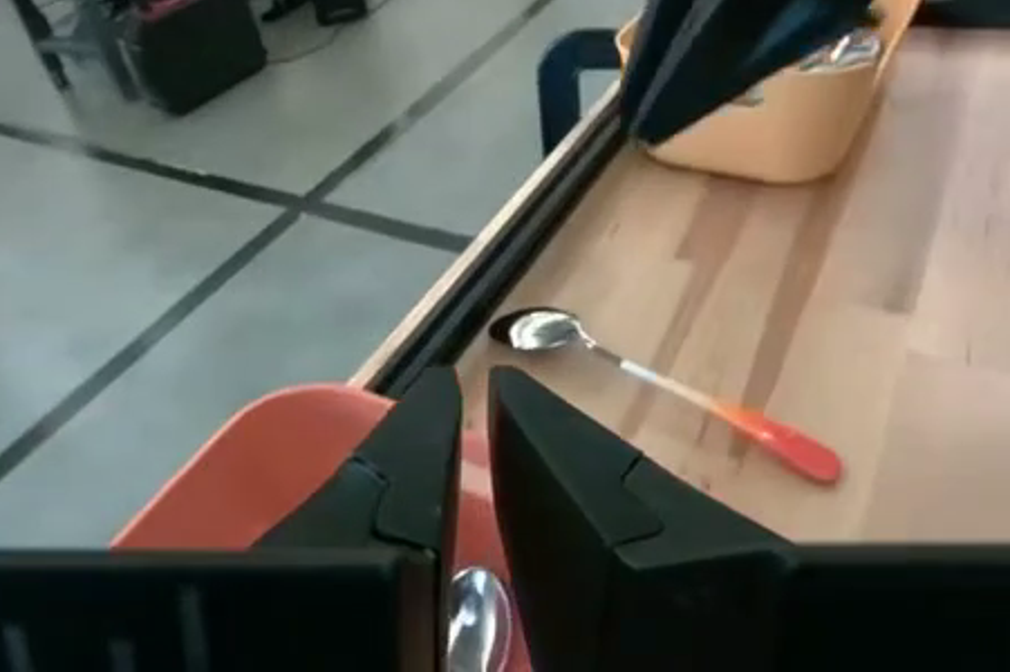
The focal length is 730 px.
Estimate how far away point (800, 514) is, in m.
0.270
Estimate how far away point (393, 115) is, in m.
2.558
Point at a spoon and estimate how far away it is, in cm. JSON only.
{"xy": [536, 328], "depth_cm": 36.4}
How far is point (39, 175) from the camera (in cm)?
273.4
